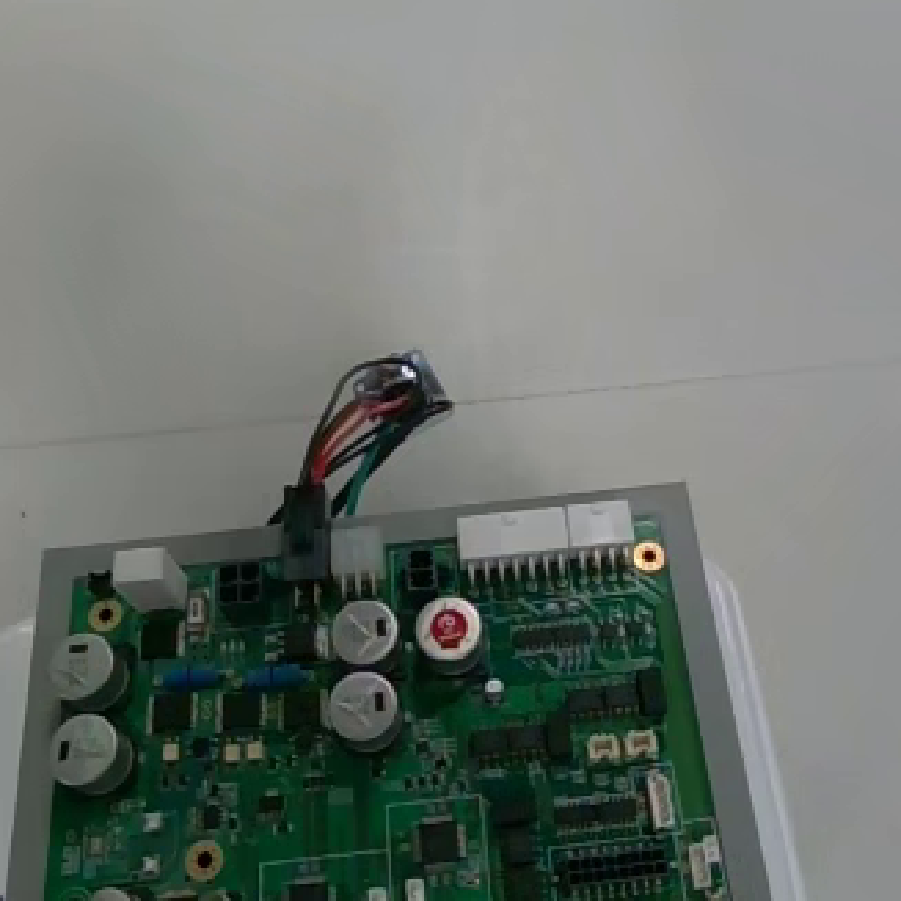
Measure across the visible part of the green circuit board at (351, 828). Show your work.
Real span: about 17.2 cm
Endpoints: (48, 865), (710, 786)
Span in the image = sqrt((710 - 48)^2 + (865 - 786)^2) = 667 px
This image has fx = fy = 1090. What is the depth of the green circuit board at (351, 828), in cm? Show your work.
Distance from the camera = focal length * real span / span in the image = 1090 * 17.2 / 667 = 28.1 cm
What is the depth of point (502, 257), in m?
0.566
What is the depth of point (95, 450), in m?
0.514
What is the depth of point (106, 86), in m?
0.642
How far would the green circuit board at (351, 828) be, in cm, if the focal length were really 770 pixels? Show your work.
Distance from the camera = focal length * real span / span in the image = 770 * 17.2 / 667 = 19.9 cm
